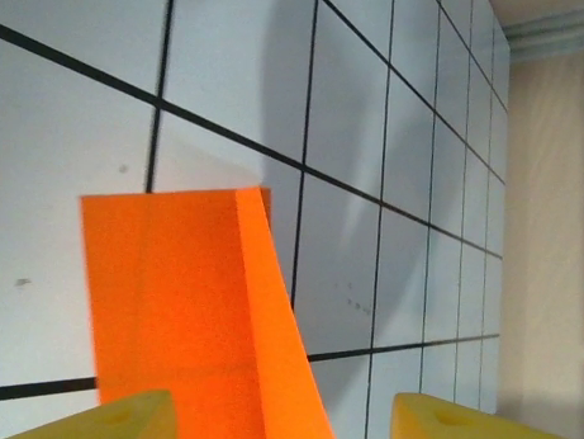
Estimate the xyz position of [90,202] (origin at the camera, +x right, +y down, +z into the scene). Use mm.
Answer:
(-65, -6, 160)

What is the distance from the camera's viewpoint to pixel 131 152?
0.569 feet

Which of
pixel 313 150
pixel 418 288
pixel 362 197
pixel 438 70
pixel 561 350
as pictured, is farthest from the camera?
pixel 561 350

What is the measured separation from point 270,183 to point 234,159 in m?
0.03

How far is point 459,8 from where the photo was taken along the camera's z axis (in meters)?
0.51

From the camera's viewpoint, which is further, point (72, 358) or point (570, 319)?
point (570, 319)

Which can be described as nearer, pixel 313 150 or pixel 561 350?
pixel 313 150

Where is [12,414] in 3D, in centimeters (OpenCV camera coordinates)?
(-8.0, 5.5, 13.7)

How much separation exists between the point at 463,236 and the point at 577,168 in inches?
11.17

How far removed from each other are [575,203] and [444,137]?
32.2cm

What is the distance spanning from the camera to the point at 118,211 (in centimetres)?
16.9

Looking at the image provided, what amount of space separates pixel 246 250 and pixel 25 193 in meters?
0.10

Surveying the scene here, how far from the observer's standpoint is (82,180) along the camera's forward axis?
6.21 inches

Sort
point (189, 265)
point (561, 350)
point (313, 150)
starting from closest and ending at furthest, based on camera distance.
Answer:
point (189, 265), point (313, 150), point (561, 350)

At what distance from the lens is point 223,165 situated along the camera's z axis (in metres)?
0.21

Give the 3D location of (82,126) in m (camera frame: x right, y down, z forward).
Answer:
(-0.067, -0.030, 0.158)

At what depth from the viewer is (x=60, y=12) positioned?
5.99 inches

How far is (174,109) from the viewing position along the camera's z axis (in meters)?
0.19

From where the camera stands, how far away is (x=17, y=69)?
0.462 feet

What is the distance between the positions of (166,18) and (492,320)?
561 mm

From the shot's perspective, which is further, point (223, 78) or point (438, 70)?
point (438, 70)

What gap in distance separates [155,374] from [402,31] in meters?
0.31

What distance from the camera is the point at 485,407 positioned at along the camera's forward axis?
596 millimetres
